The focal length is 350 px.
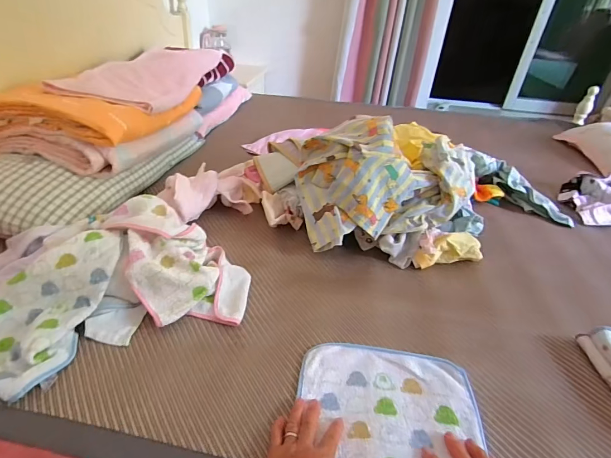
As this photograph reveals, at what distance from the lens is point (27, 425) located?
17.75 inches

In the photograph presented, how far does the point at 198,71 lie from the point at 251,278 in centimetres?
83.7

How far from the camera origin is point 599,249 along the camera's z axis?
2.888 ft

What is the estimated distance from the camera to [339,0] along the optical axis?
1876mm

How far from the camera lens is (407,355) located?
1.933ft

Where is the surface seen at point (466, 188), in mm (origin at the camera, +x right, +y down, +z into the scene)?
(370, -96, 834)

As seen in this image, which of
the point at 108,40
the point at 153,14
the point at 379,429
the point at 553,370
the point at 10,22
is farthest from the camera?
the point at 153,14

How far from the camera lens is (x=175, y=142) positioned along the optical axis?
1027 mm

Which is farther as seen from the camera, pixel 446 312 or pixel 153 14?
pixel 153 14

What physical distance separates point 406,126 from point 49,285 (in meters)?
0.946

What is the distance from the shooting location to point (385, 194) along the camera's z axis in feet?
2.502

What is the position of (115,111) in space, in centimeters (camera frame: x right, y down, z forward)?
(-42.7, -26.5, 75.2)

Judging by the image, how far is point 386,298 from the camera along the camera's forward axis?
27.62 inches

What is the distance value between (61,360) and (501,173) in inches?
45.12

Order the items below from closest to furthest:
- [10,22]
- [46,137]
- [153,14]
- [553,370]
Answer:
[553,370], [46,137], [10,22], [153,14]

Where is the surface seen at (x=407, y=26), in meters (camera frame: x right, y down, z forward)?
(0.543, -1.094, 1.888)

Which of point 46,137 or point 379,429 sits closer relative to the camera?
point 379,429

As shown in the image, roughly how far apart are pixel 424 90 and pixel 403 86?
0.510ft

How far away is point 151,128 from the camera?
2.893 feet

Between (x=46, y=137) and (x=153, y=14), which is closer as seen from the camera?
(x=46, y=137)

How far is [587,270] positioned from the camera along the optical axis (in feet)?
2.718

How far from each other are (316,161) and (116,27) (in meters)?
1.038

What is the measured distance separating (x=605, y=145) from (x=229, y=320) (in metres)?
1.466
